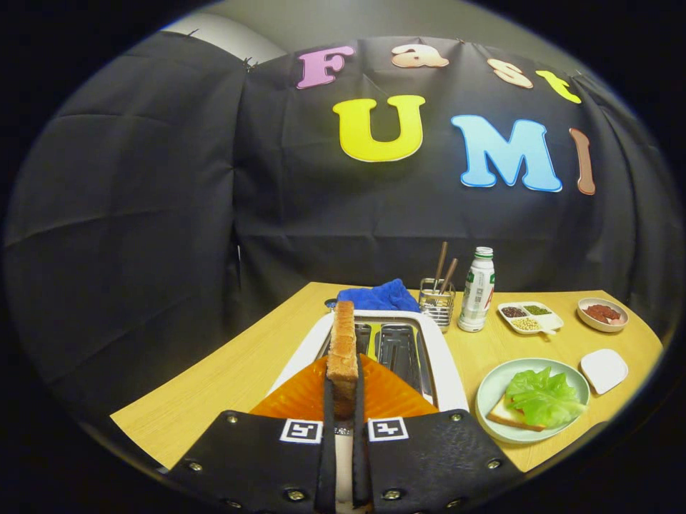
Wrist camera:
Let me know the depth of the bottle at column 477, row 289. Measure in cm.
=> 42.5 cm
I'm checking: the surface at column 517, row 225 further than 45 cm from the camera?
=> yes
Estimate the distance between the camera and the blue cloth at column 382, row 294. Measure in cm.
=> 53.6 cm
Give me the depth of the surface at column 481, row 169. Measure in cm.
=> 59.9 cm
The surface at column 200, row 269 further away than the surface at column 539, row 249?
=> yes
